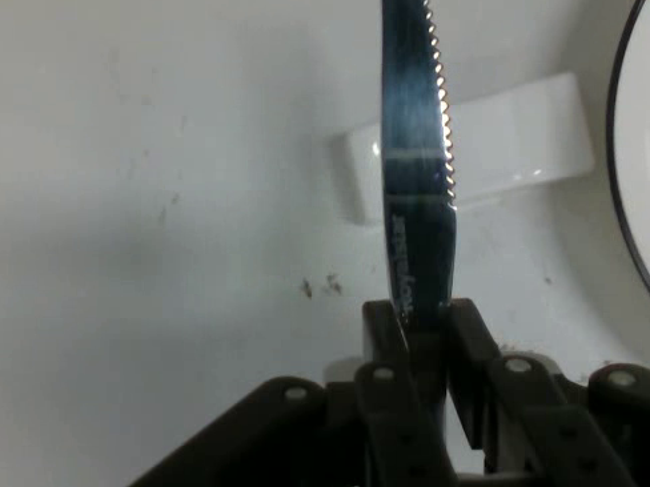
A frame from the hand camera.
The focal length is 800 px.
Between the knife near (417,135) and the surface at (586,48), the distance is 11.6 cm.
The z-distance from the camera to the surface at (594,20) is 26.6 cm.
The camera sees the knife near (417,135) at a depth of 17.8 cm.
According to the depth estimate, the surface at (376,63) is 27.2 cm from the camera.
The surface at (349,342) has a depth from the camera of 27.5 cm.
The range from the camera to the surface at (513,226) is 26.9 cm.
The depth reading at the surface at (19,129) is 28.3 cm.
